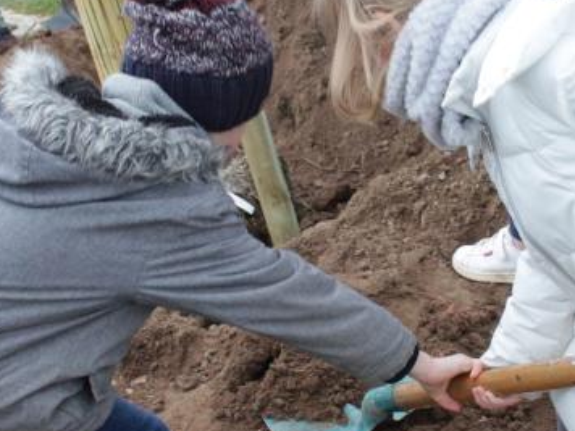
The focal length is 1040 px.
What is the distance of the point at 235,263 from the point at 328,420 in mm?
1078

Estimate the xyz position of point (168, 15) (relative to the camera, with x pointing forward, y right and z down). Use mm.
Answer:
(1689, -188, -321)

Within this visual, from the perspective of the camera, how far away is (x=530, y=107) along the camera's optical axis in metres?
1.50

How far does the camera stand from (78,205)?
1676 millimetres

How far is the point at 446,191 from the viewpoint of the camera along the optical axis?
140 inches

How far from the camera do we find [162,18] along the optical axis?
1.69 metres

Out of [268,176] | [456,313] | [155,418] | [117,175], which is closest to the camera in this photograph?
[117,175]

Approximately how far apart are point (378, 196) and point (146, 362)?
103cm

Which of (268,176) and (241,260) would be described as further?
(268,176)

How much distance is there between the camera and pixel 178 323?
3.24 meters

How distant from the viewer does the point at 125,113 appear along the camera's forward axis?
1682mm

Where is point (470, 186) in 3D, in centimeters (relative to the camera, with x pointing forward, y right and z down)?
(352, 63, -10)

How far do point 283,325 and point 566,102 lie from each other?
2.04 feet

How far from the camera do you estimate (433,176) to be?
366cm

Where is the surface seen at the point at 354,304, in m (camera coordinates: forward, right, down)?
(1.84, 0.12, 0.16)

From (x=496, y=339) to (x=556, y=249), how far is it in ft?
1.29

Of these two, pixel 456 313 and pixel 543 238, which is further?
pixel 456 313

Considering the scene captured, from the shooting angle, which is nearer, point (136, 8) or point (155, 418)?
point (136, 8)

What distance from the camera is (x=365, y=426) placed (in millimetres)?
2527

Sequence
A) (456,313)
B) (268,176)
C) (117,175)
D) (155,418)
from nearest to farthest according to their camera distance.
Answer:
(117,175), (155,418), (456,313), (268,176)

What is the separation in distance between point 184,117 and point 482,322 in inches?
58.8

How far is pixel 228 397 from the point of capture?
9.28ft

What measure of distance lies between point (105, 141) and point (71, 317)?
325 mm
